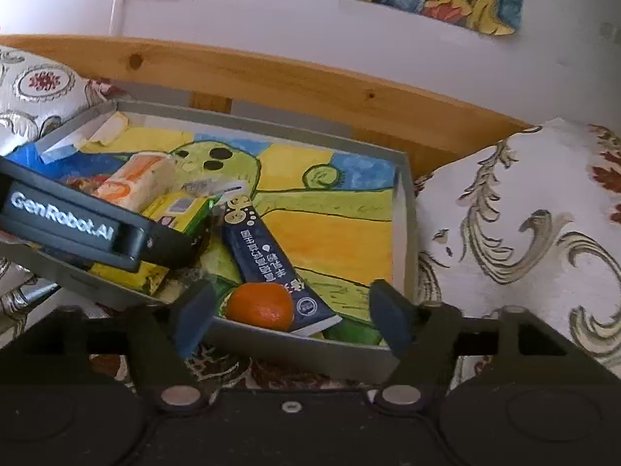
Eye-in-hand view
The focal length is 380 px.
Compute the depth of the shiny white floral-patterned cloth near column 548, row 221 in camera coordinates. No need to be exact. 19 cm.
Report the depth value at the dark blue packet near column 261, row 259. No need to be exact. 25 cm.
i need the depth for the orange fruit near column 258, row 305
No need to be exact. 18 cm.
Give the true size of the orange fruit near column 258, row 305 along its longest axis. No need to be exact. 3 cm.
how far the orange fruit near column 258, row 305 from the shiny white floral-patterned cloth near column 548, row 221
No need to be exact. 18 cm.
